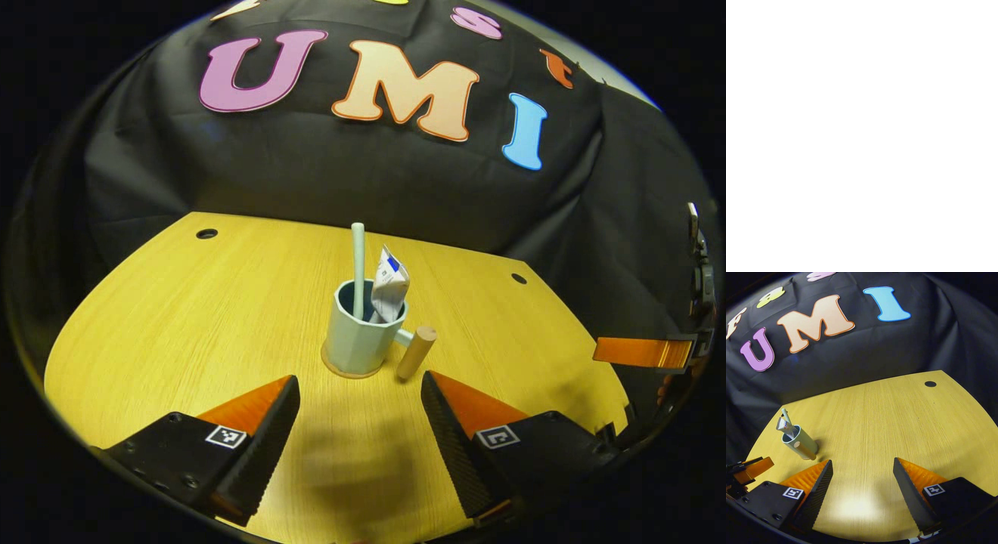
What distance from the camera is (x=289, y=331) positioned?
0.305m

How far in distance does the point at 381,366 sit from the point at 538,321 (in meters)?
0.403

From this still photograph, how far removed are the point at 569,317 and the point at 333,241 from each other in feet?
2.212

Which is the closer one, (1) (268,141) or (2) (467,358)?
(2) (467,358)

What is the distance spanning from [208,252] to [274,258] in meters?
0.144

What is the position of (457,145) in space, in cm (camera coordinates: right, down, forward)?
(23.8, -36.5, 50.1)

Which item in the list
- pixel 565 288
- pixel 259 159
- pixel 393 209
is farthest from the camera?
pixel 565 288

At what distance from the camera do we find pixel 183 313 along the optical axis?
27.4cm

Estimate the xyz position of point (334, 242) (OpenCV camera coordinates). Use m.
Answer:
(-0.064, -0.077, 0.554)

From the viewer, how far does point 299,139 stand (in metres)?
0.464

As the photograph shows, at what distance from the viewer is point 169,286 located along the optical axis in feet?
1.008

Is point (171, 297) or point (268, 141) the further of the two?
point (268, 141)

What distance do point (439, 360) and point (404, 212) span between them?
446 millimetres

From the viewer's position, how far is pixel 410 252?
594 mm

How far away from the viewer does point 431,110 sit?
44.2 centimetres

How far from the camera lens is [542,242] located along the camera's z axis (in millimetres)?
696

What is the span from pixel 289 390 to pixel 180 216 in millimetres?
671

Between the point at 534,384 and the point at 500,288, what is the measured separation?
307 millimetres

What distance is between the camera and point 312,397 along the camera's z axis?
0.226 m

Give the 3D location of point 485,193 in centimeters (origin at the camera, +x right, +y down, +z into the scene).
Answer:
(34.5, -25.6, 58.8)

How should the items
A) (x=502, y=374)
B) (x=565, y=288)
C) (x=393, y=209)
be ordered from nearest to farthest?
(x=502, y=374)
(x=393, y=209)
(x=565, y=288)

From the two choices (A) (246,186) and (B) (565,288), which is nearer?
(A) (246,186)

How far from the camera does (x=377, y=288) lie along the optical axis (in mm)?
211
